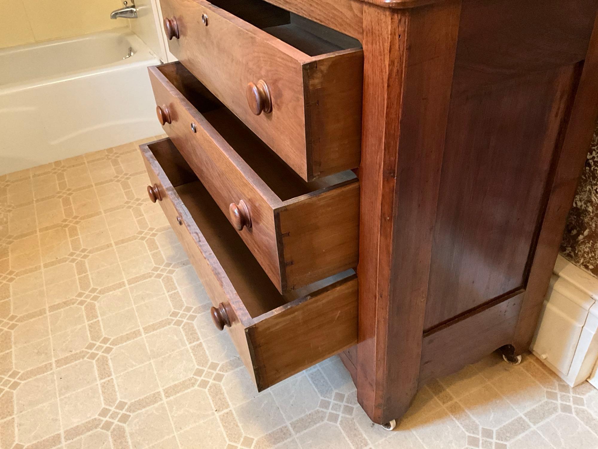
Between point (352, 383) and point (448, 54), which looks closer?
point (448, 54)

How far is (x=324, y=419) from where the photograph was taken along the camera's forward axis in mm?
904

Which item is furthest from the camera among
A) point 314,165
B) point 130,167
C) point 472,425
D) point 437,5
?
point 130,167

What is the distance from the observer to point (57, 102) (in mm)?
1771

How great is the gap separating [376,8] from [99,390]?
35.9 inches

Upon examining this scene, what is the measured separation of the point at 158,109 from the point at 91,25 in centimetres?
148

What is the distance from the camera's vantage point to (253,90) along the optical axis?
627 mm

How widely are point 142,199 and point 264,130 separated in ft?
3.35

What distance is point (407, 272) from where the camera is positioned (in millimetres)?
676

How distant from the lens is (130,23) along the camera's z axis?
2215 millimetres

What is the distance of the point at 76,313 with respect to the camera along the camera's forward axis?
1.17 metres

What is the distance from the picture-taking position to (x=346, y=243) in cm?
69

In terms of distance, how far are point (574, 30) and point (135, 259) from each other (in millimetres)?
1150

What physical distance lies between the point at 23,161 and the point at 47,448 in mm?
1258

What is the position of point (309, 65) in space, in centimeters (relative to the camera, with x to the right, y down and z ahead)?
(1, -17, 51)

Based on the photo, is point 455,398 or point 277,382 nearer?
point 277,382

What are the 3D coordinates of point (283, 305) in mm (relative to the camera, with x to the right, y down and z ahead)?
(-24, 124, 708)

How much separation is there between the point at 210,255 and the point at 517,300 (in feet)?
1.91

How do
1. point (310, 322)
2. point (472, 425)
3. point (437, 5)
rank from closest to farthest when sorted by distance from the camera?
point (437, 5) → point (310, 322) → point (472, 425)

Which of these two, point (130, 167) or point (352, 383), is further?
point (130, 167)

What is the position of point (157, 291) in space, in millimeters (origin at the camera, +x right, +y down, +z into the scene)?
(-372, 177, 1215)

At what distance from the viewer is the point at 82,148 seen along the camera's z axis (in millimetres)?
1863

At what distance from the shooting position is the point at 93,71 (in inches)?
71.0
